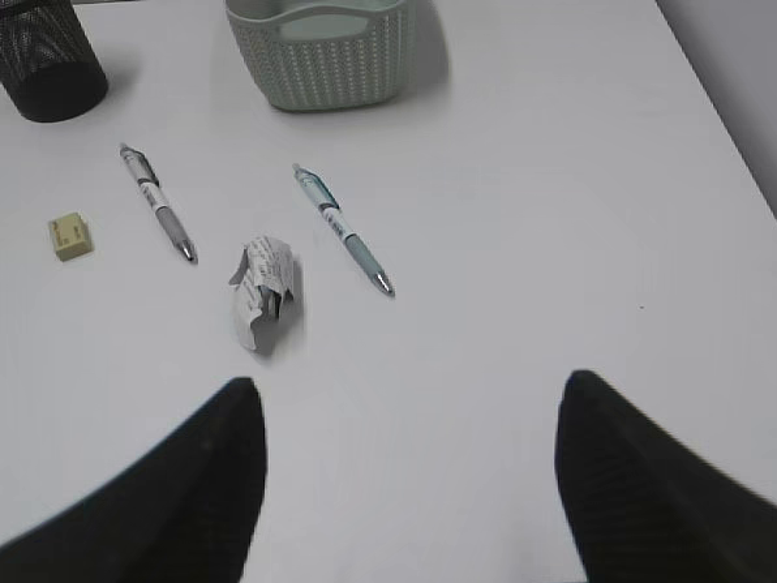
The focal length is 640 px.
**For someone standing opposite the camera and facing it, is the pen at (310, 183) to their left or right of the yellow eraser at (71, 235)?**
left

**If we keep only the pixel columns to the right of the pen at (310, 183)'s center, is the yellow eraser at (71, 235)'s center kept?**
no

